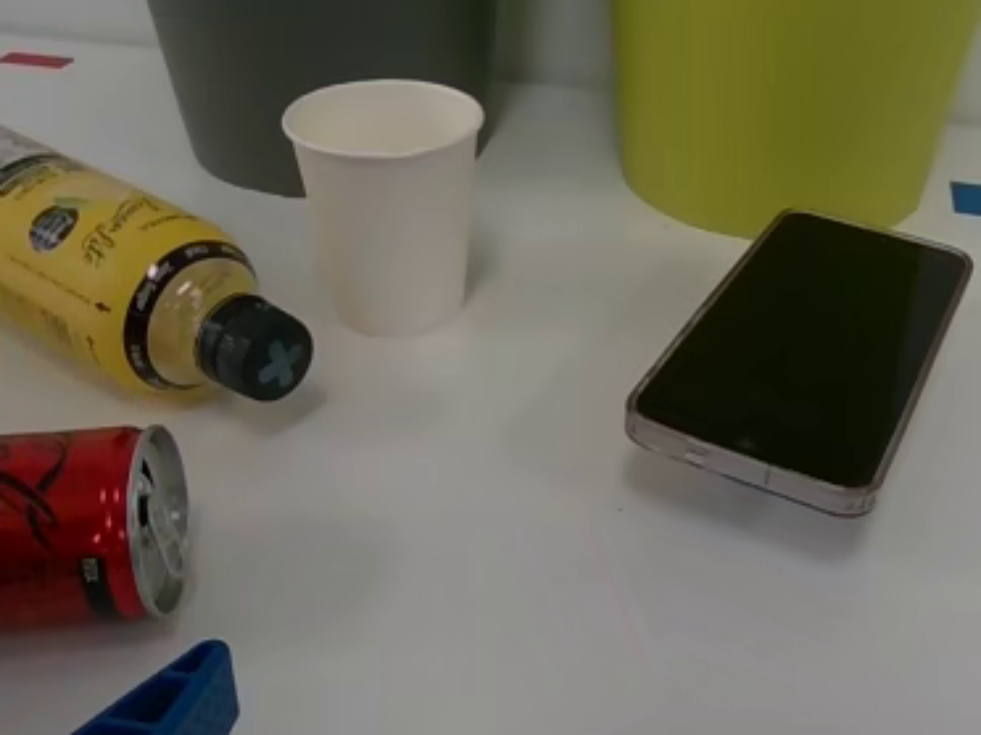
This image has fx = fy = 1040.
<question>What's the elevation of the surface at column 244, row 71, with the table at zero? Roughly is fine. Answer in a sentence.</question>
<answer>It's 62 mm up.</answer>
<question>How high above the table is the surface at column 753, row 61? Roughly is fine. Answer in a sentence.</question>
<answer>It's 86 mm up.</answer>
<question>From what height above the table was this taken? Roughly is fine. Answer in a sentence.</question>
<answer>It's 229 mm up.</answer>
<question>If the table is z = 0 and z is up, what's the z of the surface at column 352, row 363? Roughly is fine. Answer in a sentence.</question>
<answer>It's 0 mm up.</answer>
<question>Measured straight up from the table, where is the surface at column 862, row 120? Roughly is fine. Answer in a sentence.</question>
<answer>Its height is 61 mm.</answer>
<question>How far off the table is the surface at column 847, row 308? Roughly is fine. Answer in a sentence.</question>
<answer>Its height is 39 mm.</answer>
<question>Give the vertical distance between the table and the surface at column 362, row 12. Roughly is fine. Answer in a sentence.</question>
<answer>Its height is 89 mm.</answer>
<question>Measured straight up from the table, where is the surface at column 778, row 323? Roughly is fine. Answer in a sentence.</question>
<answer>It's 39 mm up.</answer>
